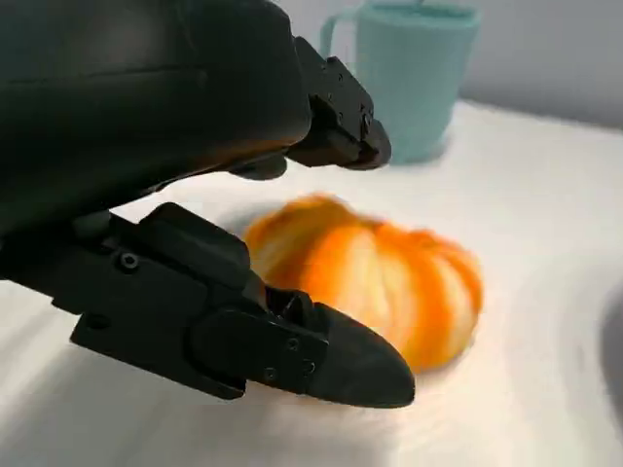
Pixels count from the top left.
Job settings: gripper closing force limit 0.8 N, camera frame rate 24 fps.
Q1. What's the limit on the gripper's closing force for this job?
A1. The gripper's closing force is limited to 0.8 N.

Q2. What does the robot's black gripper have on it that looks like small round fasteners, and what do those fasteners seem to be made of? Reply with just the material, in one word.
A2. Metal

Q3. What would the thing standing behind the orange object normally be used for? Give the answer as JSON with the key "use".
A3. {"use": "holding drinks"}

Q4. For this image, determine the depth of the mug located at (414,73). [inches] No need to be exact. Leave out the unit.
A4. 10

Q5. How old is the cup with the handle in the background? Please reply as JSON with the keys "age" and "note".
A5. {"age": null, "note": "The photo can't show how old the cup is."}

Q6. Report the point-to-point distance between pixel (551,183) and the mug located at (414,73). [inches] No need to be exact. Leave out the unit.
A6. 5

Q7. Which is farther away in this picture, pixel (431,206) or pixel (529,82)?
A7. pixel (529,82)

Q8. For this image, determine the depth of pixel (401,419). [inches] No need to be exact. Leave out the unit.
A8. 6

